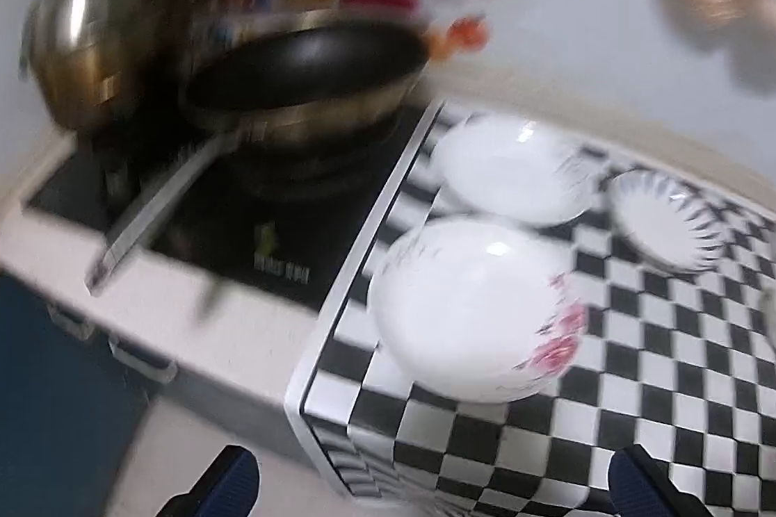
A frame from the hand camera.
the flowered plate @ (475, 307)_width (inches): 8.3
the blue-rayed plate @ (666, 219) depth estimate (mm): 521
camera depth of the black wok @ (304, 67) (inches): 19.6
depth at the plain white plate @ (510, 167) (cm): 54.0
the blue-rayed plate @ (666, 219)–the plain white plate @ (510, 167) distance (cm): 23.4
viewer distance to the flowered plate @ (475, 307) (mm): 423
